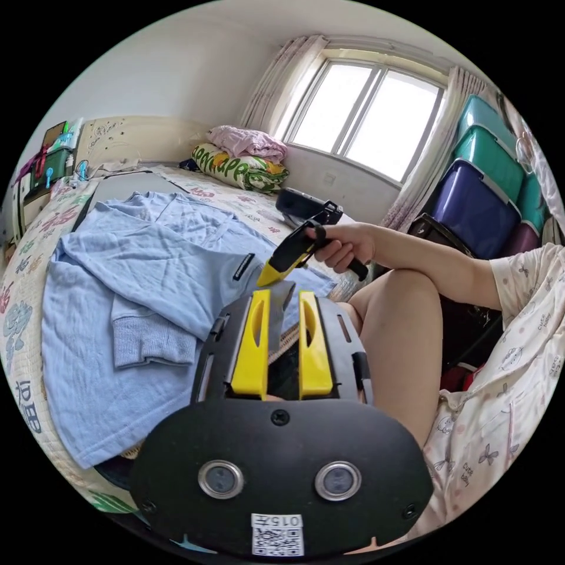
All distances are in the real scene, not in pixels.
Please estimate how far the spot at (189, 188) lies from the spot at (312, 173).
114.0 cm
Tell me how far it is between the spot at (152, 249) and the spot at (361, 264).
41.4 cm
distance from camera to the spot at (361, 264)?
24.8 cm
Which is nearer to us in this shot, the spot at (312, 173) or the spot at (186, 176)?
The spot at (186, 176)
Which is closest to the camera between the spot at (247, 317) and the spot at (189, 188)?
The spot at (247, 317)
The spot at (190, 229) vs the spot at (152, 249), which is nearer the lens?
The spot at (152, 249)
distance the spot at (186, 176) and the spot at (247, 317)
166.5 cm
